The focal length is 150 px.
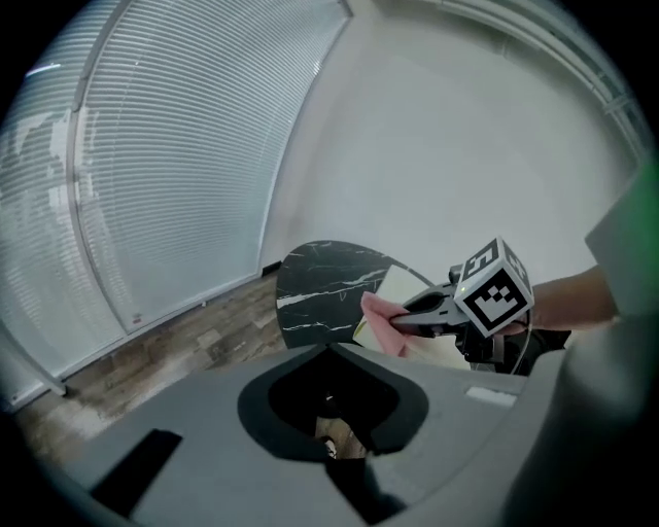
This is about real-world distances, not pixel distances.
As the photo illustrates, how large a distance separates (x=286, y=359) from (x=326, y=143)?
1.388 metres

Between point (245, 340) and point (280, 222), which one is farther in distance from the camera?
point (280, 222)

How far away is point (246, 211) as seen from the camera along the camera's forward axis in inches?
36.56

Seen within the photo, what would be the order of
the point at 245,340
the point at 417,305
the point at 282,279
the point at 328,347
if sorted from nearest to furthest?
the point at 328,347 → the point at 417,305 → the point at 282,279 → the point at 245,340

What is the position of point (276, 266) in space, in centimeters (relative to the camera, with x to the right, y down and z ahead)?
(-52.5, 1.2, 151.7)

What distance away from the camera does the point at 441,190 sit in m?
0.811

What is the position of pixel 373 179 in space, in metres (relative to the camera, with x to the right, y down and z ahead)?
(0.312, -0.599, 0.985)

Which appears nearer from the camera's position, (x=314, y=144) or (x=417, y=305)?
(x=417, y=305)

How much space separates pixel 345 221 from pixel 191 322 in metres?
1.275

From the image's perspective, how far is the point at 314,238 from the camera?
1327mm

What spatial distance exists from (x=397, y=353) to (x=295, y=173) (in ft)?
4.126

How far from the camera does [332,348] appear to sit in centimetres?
9.9

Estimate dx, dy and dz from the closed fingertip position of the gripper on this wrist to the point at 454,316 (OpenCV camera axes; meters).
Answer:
(0.145, 0.010, 0.044)

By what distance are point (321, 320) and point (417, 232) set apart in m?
0.963

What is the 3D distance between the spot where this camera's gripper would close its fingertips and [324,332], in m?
0.166

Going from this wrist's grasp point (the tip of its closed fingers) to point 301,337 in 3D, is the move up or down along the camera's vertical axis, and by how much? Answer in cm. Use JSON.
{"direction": "down", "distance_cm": 6.4}

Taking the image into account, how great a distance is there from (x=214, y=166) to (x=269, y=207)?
49.3 centimetres

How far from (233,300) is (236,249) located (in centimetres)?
38.0

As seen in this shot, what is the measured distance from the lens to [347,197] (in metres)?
1.102

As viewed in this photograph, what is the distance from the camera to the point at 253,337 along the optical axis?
87.3 centimetres

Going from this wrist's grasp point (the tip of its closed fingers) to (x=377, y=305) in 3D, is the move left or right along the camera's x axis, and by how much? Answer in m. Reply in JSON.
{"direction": "right", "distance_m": 0.074}

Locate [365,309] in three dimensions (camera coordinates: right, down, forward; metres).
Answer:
(0.062, 0.076, 0.255)

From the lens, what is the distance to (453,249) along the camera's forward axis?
86.6cm

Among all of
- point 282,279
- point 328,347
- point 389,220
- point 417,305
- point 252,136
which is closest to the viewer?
point 328,347

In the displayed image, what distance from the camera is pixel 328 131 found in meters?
0.994

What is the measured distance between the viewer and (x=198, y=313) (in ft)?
2.695

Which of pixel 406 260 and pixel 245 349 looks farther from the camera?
pixel 406 260
